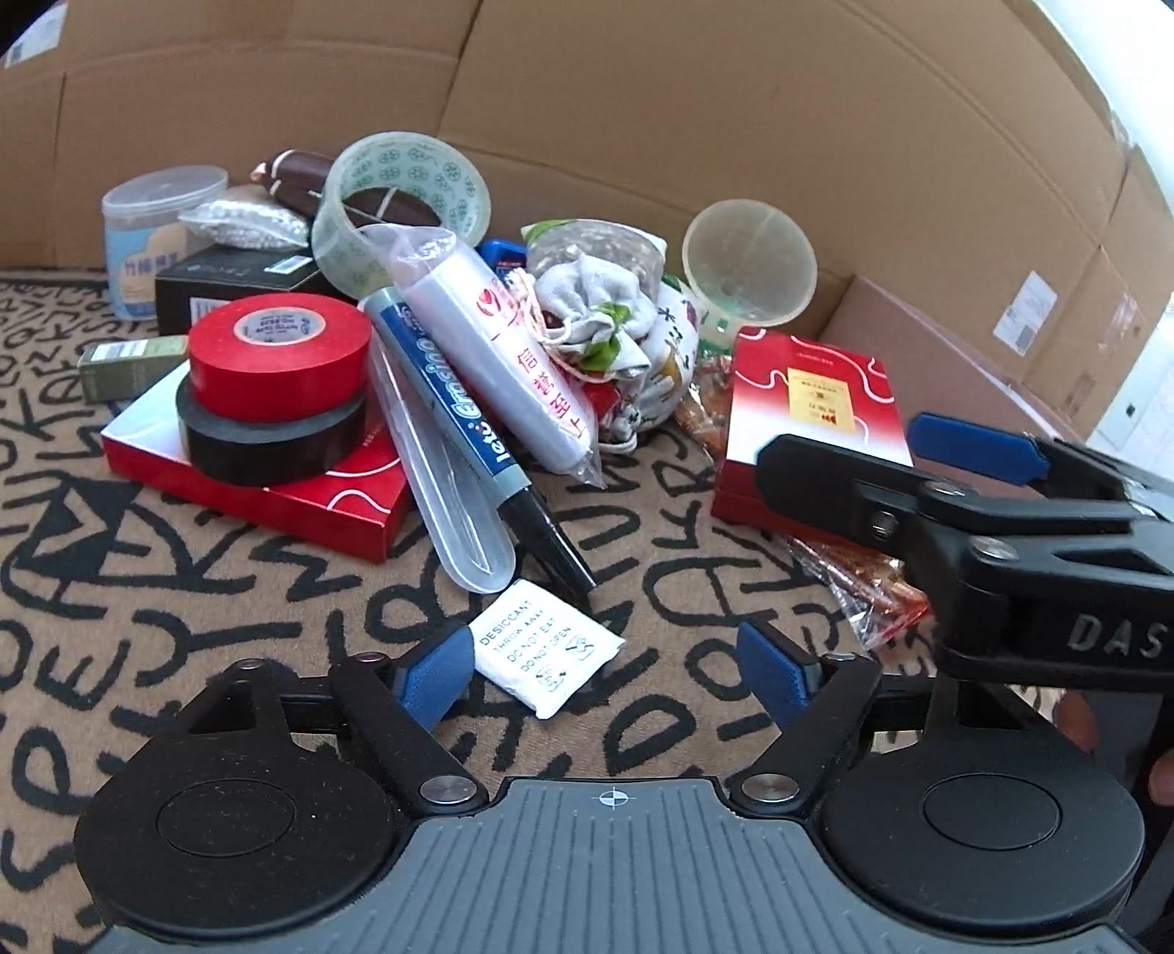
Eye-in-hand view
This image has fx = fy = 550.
Operator: To move the red box at (352, 508) toward the middle of the image, do I slide it right or left?
Robot: right
Operator: If the left and right halves of the photo were swapped, would the part of the red box at (352, 508) end up in the left half?
Robot: no
